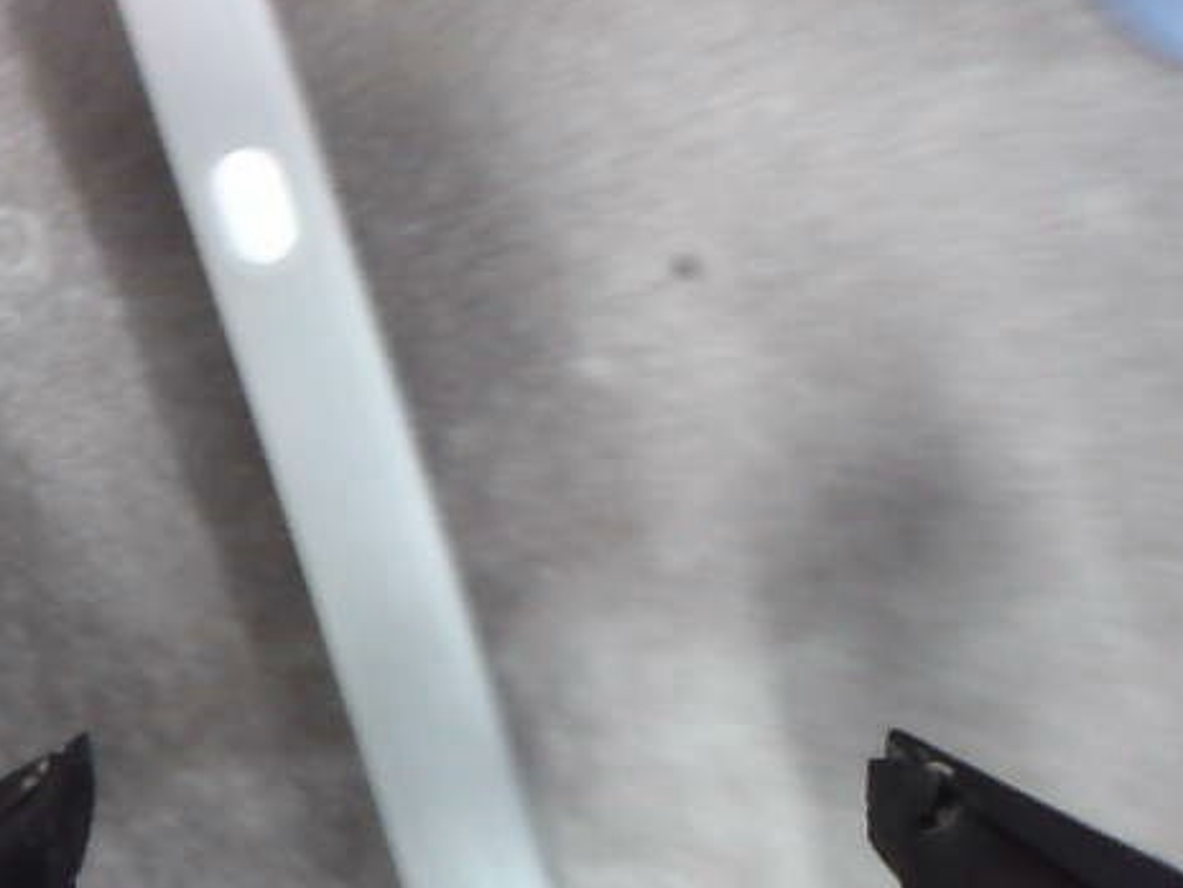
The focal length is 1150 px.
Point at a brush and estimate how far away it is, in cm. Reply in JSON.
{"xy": [342, 544], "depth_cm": 15.5}
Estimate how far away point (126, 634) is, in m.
0.166
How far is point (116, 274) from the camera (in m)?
0.172
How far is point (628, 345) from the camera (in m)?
0.174
